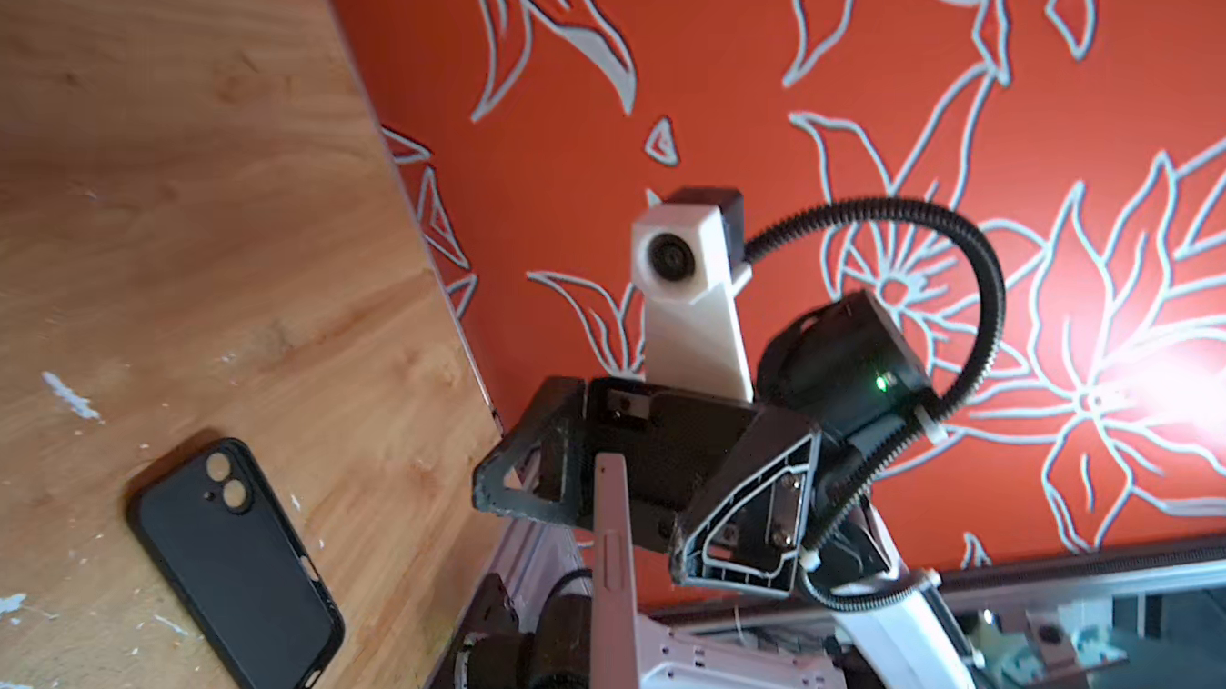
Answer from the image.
**How much jaw opening does the case require?**
7.4 centimetres.

**What's the end-to-end length of the case?**
15.1 centimetres.

**please estimate depth for the case**
35.0 centimetres.

